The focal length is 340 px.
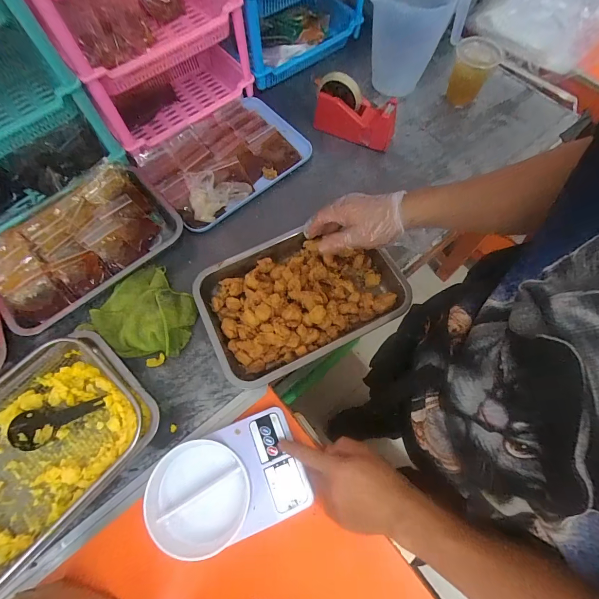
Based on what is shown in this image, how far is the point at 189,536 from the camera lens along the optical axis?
1.365 feet

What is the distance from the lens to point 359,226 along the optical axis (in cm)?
45.7

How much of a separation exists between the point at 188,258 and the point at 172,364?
0.188 meters

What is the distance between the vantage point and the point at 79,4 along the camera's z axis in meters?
0.517

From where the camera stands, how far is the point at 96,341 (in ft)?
1.676

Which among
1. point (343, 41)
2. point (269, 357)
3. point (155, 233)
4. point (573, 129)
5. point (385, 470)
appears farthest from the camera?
point (343, 41)

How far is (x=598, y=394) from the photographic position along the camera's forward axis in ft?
0.633

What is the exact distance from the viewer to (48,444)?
19.26 inches

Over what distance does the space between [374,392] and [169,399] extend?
1.048 metres

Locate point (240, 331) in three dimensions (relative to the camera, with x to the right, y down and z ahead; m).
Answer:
(-0.093, 0.051, 0.533)

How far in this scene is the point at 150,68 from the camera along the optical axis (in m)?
0.560

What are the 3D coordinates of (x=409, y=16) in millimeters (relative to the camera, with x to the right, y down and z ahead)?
(204, -523, 621)

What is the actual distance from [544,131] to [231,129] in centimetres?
66.3

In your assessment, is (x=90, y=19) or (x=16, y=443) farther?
(x=90, y=19)

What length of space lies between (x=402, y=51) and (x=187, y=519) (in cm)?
91.0

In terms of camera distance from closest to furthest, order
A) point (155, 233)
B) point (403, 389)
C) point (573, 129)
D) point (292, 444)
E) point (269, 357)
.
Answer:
point (292, 444) < point (269, 357) < point (155, 233) < point (573, 129) < point (403, 389)

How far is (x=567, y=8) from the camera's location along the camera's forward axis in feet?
2.614

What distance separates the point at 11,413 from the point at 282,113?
73.7 cm

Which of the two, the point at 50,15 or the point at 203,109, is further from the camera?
the point at 203,109

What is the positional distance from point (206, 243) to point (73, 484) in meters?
0.412

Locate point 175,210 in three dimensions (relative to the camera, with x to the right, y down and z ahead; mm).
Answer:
(-222, -159, 601)

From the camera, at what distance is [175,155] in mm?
649

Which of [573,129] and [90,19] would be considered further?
[573,129]
